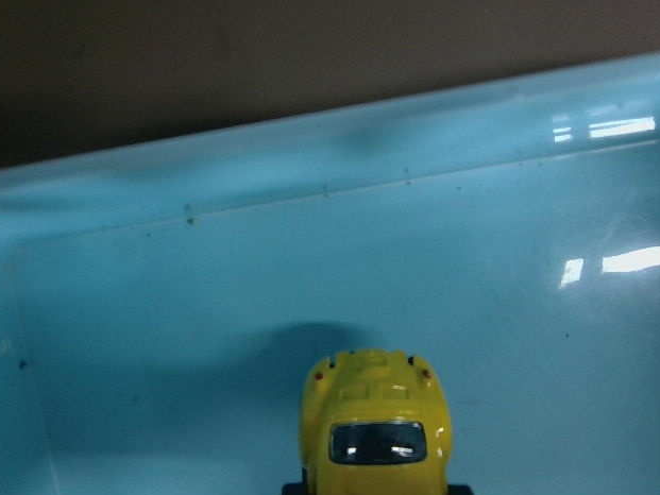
**Question:** What's the camera depth reading for point (471, 457)? Roughly is fine. Tell me briefly.
**Answer:** Looks like 19 centimeters.

**Question:** Give me the depth of point (183, 78). Roughly is fine. Tell me briefly.
**Answer:** About 18 centimeters from the camera.

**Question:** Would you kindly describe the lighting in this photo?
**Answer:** The lighting is rather dim, with bright white reflections on the right side.

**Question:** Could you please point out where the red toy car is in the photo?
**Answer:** The toy car is yellow, at the bottom.

**Question:** Which is nearer to the camera, would you say: point (27, 138) or the car at (376, 432)? Tell me briefly.
**Answer:** The nearer one is the car at (376, 432).

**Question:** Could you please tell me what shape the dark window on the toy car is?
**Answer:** A rounded rectangle

